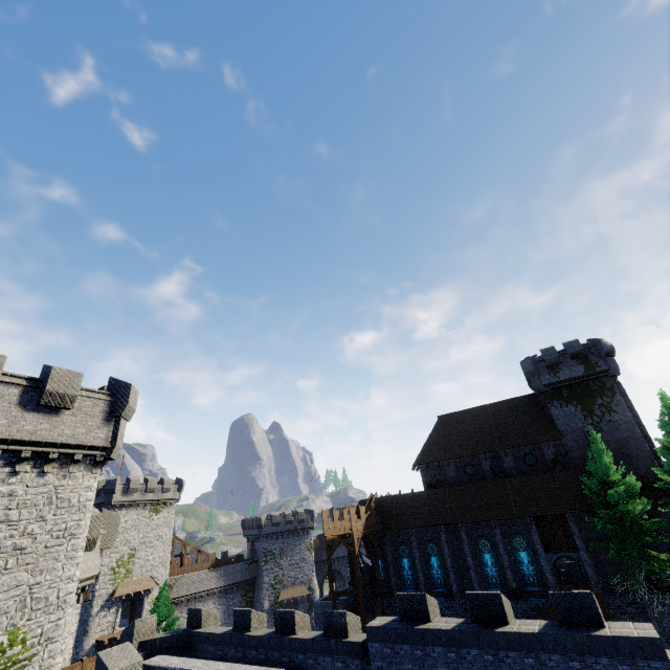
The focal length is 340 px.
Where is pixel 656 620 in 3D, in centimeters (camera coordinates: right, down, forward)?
(2263, 2005, 2355)

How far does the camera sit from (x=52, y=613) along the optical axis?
13.8 m

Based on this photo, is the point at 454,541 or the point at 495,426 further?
the point at 495,426

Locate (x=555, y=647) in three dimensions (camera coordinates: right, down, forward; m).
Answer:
(7.29, 10.33, 11.08)

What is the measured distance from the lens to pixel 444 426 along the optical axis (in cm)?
4091

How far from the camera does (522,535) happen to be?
96.4ft

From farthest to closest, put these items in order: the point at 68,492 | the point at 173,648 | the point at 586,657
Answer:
the point at 173,648
the point at 68,492
the point at 586,657

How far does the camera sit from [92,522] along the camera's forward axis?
62.0 feet

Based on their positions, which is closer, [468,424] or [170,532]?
[468,424]

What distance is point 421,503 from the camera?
116 feet

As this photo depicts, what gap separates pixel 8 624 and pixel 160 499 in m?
41.7

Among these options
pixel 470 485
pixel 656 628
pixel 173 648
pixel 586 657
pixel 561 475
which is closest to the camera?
pixel 586 657

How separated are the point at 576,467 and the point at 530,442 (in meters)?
4.10

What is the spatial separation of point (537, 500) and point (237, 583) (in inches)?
1966

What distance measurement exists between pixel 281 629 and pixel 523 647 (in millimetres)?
11333

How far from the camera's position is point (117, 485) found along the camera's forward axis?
45.5m

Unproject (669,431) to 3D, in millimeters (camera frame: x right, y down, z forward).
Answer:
(25055, 7254, 25094)

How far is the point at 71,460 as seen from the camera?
16000 millimetres

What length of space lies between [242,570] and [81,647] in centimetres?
2331

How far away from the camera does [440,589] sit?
31281mm

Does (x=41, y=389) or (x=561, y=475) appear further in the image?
(x=561, y=475)

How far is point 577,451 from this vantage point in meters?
31.8

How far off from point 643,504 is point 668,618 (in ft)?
24.1
